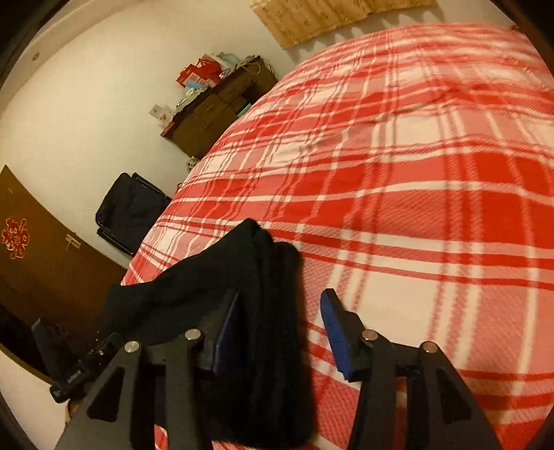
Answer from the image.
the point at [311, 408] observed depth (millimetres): 81
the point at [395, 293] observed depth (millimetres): 92
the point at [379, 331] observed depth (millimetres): 87
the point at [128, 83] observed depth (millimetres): 1492
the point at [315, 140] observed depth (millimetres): 225
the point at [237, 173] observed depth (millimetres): 291
